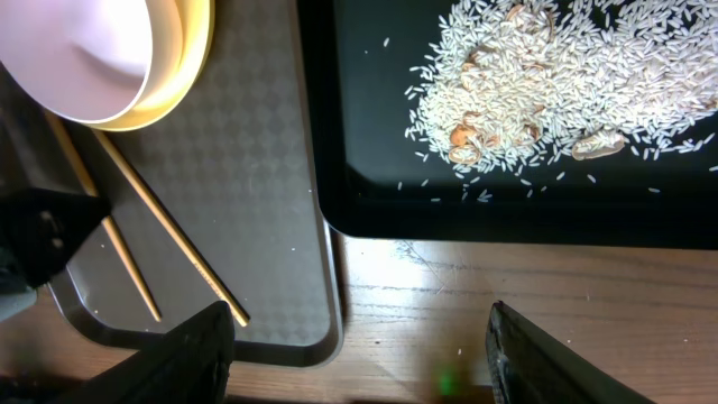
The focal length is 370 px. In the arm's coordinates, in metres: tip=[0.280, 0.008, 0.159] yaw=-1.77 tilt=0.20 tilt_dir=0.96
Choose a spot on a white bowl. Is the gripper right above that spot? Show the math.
White bowl: at (91, 51)
Going straight down, the gripper lands at: (403, 169)
Offset right in the picture ≈ -0.231 m
Offset up in the picture ≈ 0.077 m
Picture right, in the arm's axes = (cos(yaw), sin(yaw)) = (cos(-1.77), sin(-1.77)) = (-0.198, -0.980)
Picture up, in the arm's axes = (-sin(yaw), cos(yaw)) = (0.980, -0.198)
Move = offset right * picture right + offset up * picture up = -0.231 * (-0.198, -0.980) + 0.077 * (0.980, -0.198) = (0.121, 0.211) m
New position = tip + move = (0.280, 0.008) + (0.121, 0.211) = (0.401, 0.219) m
Distance to move = sqrt(0.121^2 + 0.211^2) = 0.243 m
Lined up (within 0.02 m)? 0.243 >= 0.02, so no
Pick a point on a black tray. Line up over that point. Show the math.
Black tray: at (604, 213)
Going straight down, the gripper lands at: (403, 169)
Offset right in the picture ≈ 0.128 m
Offset up in the picture ≈ -0.020 m
Picture right, in the arm's axes = (cos(yaw), sin(yaw)) = (cos(-1.77), sin(-1.77)) = (-0.198, -0.980)
Picture up, in the arm's axes = (-sin(yaw), cos(yaw)) = (0.980, -0.198)
Move = offset right * picture right + offset up * picture up = 0.128 * (-0.198, -0.980) + (-0.020) * (0.980, -0.198) = (-0.045, -0.121) m
New position = tip + move = (0.280, 0.008) + (-0.045, -0.121) = (0.235, -0.113) m
Distance to move = sqrt((-0.045)^2 + (-0.121)^2) = 0.129 m
Lined up to begin with (within 0.02 m)? 0.129 >= 0.02, so no
